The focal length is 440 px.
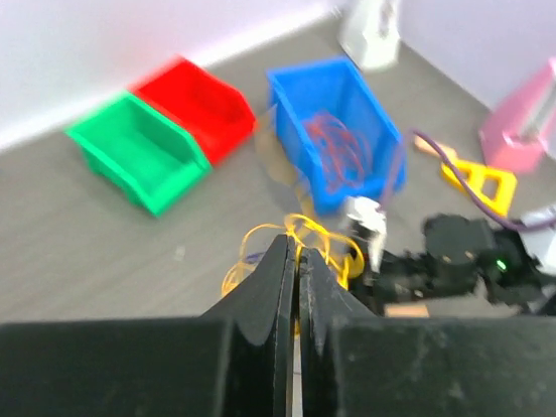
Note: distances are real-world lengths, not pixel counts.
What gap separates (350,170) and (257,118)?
20.1cm

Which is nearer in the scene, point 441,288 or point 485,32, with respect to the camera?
point 441,288

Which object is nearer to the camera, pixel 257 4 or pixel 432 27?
pixel 257 4

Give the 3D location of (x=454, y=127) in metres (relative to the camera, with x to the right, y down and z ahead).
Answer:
(0.350, -0.160, 0.833)

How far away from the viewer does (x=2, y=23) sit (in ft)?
2.03

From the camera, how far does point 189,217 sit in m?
0.69

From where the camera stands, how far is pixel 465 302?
635 millimetres

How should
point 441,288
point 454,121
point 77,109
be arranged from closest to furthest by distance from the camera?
1. point 441,288
2. point 77,109
3. point 454,121

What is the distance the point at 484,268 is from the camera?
17.53 inches

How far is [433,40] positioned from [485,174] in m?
0.38

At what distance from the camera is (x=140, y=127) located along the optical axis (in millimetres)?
748

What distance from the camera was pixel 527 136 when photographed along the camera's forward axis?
729 mm

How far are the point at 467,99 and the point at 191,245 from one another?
63.8 cm

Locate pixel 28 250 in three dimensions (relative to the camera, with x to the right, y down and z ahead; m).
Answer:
(-0.353, 0.059, 0.641)

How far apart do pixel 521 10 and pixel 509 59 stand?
0.321 ft

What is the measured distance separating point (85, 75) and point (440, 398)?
32.81 inches

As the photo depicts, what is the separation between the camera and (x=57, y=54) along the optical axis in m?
0.70

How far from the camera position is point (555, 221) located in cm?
41.9

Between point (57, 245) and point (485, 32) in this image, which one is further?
point (485, 32)

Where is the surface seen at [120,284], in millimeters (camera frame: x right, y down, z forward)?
(-218, 105, 623)

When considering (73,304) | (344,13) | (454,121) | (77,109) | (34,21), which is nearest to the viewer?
(73,304)

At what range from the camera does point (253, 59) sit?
0.90 metres

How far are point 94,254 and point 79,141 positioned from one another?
0.17 m
